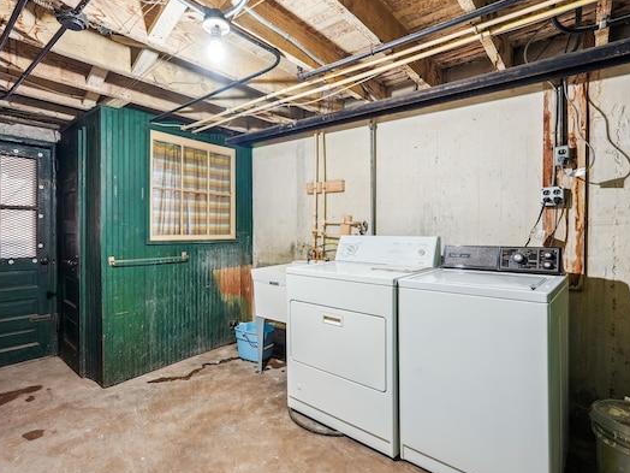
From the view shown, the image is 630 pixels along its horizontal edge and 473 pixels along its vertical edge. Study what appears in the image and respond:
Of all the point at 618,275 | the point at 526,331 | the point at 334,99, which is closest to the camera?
the point at 526,331

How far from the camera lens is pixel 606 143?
2122mm

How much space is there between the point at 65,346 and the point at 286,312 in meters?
2.38

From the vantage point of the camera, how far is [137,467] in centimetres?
184

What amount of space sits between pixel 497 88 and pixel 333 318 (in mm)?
1807

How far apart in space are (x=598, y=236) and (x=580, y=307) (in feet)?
1.45

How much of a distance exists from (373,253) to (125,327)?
7.03 feet

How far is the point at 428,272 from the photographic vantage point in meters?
2.21

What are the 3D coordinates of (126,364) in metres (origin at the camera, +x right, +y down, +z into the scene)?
(-1.59, 1.07, 2.85)

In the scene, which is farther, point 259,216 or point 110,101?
point 259,216

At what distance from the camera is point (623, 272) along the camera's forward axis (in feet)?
6.90

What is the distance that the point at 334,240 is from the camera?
3.26 metres

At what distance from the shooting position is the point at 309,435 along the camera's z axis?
2.18 metres

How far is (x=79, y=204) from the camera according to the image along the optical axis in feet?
9.53

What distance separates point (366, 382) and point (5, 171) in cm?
363

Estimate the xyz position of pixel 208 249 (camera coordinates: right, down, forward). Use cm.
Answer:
(-110, 13, 351)

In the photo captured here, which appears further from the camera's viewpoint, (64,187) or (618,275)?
(64,187)

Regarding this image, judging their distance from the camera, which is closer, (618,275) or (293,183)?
(618,275)

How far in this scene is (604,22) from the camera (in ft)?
6.19

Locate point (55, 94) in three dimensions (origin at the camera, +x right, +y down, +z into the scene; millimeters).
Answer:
(-1960, -1070, 2512)

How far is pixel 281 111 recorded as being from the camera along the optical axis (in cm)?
341

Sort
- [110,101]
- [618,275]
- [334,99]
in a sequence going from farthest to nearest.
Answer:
[334,99] → [110,101] → [618,275]

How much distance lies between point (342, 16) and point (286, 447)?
7.96ft
